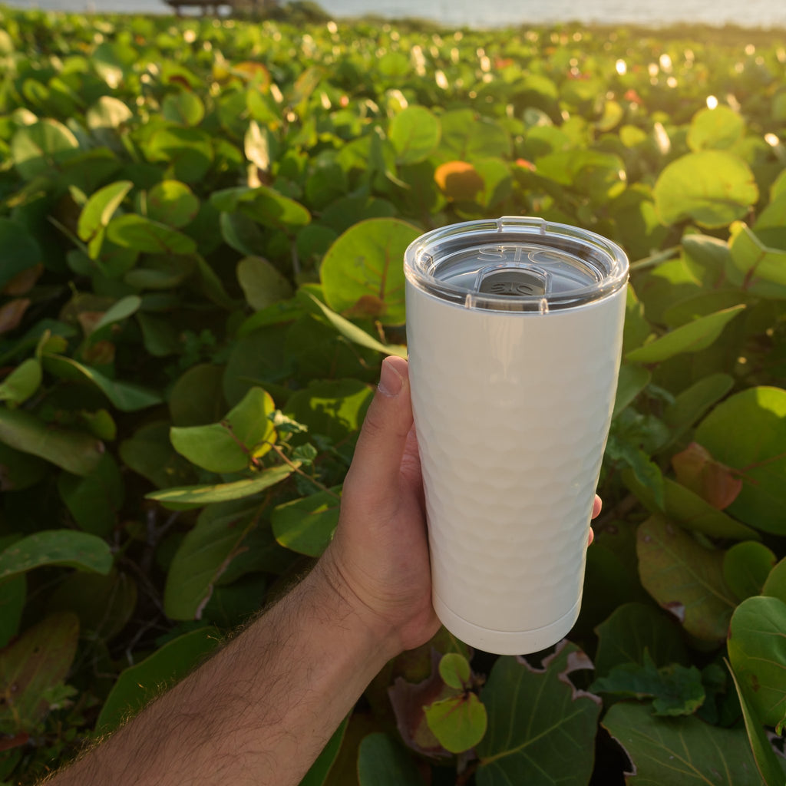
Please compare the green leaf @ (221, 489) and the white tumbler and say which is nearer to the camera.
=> the white tumbler
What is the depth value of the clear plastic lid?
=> 17.3 inches
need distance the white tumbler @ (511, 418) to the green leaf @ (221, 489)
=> 7.7 inches
